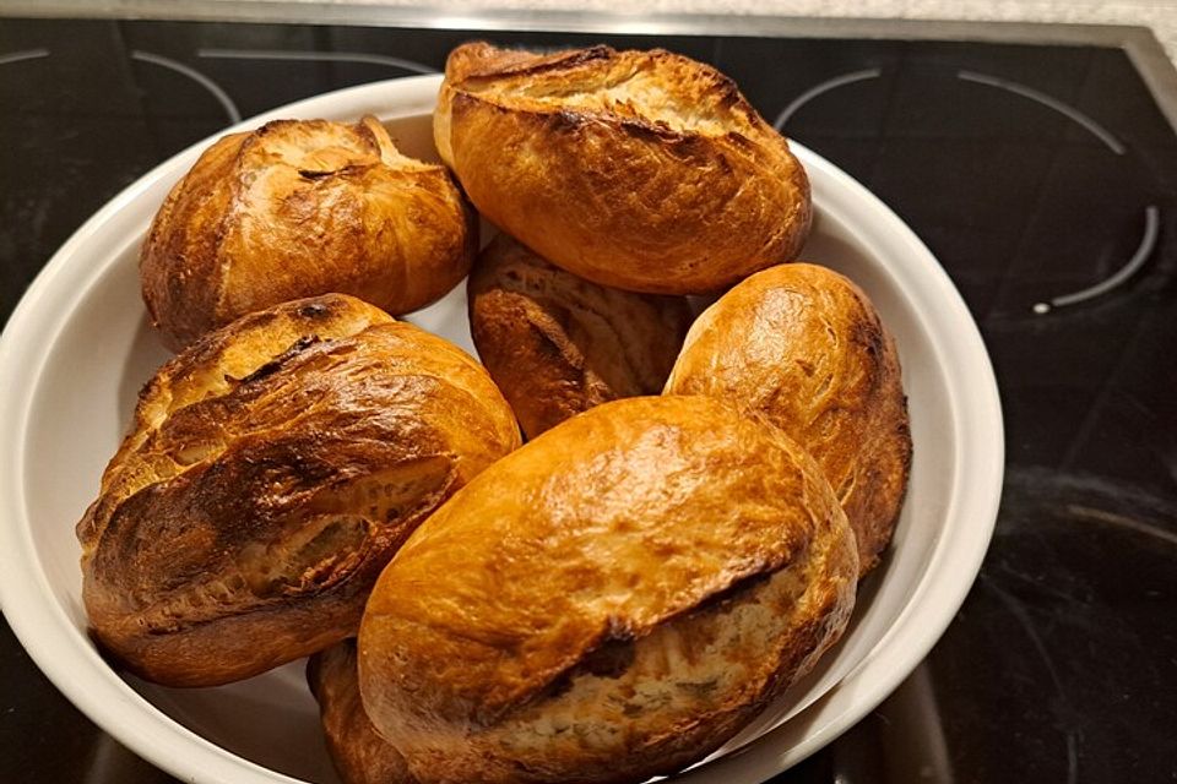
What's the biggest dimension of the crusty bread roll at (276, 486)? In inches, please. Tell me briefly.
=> Probably 4.5 inches.
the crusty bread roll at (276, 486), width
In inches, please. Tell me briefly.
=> 3.0 inches wide.
